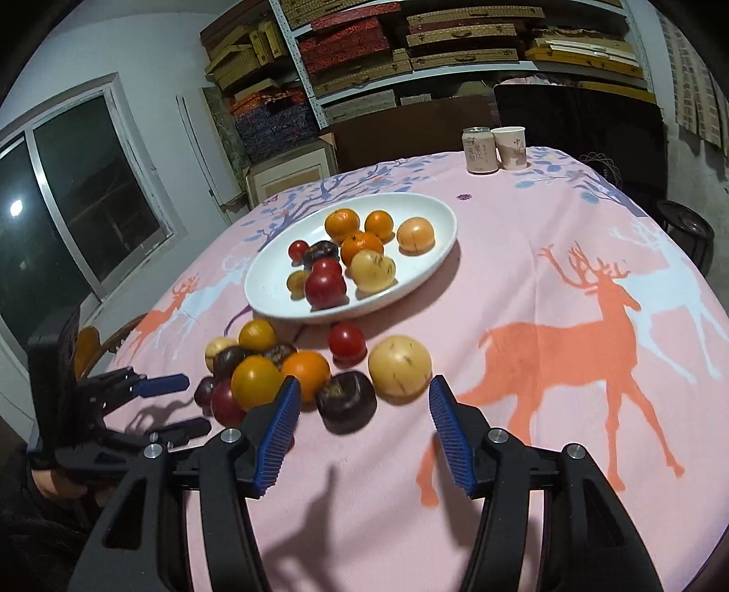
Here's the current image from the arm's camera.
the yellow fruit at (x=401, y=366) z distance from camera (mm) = 170
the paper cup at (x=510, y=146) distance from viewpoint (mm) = 416
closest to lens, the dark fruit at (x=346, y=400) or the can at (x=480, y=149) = dark fruit
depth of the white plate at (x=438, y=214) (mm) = 317
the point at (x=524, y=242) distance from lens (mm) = 266
